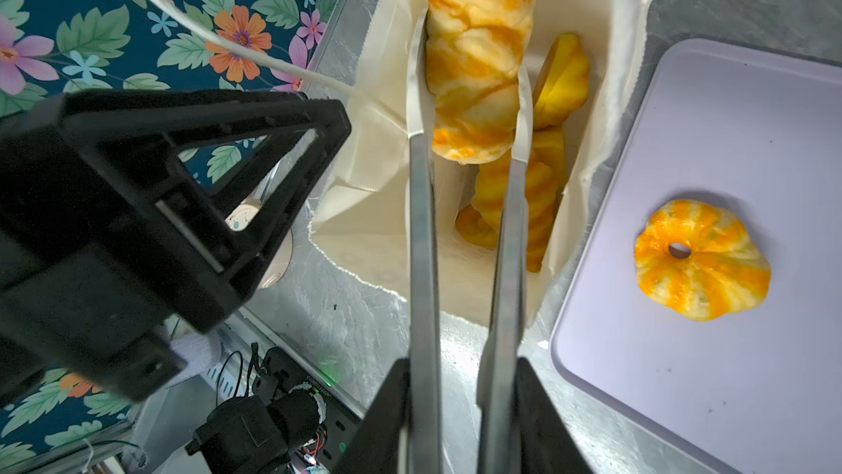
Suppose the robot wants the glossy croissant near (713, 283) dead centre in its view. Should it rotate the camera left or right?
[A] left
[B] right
[B] right
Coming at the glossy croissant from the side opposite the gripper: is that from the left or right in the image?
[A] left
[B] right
[B] right
